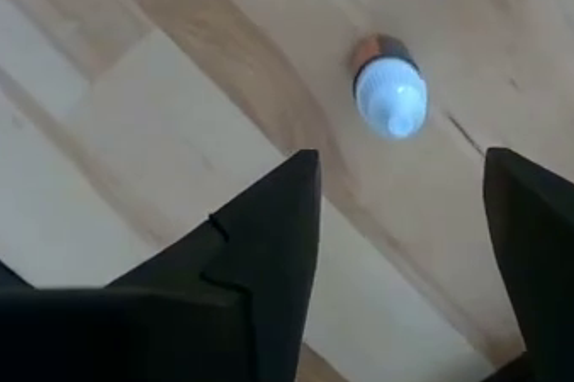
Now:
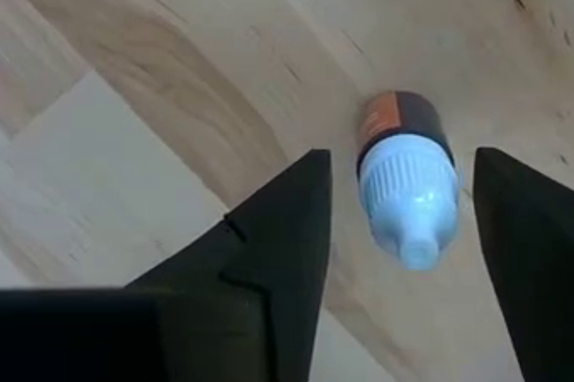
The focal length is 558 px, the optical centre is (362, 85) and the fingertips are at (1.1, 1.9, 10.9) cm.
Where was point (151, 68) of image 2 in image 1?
[202, 24]
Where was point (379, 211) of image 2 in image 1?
[371, 105]
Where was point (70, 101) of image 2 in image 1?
[139, 52]
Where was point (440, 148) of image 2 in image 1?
[412, 67]
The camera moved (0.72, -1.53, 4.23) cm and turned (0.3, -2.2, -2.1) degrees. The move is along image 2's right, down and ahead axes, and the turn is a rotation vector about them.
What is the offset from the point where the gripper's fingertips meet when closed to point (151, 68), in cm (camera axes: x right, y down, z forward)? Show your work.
Same point in image 1: (202, 24)
Lens distortion: small
Corrected for the turn = (202, 24) rotated by (-0.3, 2.2, 2.1) degrees = (227, 22)
Parallax in x = 227 - 151 = 76 px
Pixels from centre = 227 - 362 = -135 px
Depth = (focal length * move right - pixels from centre * move ahead) / parallax = (558 * 0.72 - (-135) * 4.23) / 76 = (401.76 - (-571.05)) / 76 = 972.81 / 76 = 12.8 cm
Right of the camera = (x - centre x) * depth / focal length = (151 - 362) * 12.8 / 558 = -4.8 cm
Down from the camera = (y - centre y) * depth / focal length = (68 - 85) * 12.8 / 558 = -0.4 cm
Offset = (right, down, depth) - fingertips = (-4.8, -0.4, 12.8) - (1.1, 1.9, 10.9) = (-5.9, -2.3, 1.9) cm
Between the fingers? no
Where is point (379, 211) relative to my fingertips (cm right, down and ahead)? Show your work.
Same point in image 1: (371, 105)
Lens distortion: small
Corrected for the turn = (371, 105) rotated by (-0.3, 2.2, 2.1) degrees = (392, 109)
Parallax in y = 109 - 211 = -102 px
Pixels from centre = 109 - 85 = 24 px
Depth = (focal length * move down - pixels from centre * move ahead) / parallax = (558 * (-1.53) - 24 * 4.23) / (-102) = (-853.74 - 101.52) / (-102) = -955.26 / (-102) = 9.4 cm
Right of the camera = (x - centre x) * depth / focal length = (379 - 362) * 9.4 / 558 = 0.3 cm
Down from the camera = (y - centre y) * depth / focal length = (211 - 85) * 9.4 / 558 = 2.1 cm
Offset = (right, down, depth) - fingertips = (0.3, 2.1, 9.4) - (1.1, 1.9, 10.9) = (-0.8, 0.2, -1.5) cm
Between the fingers? yes
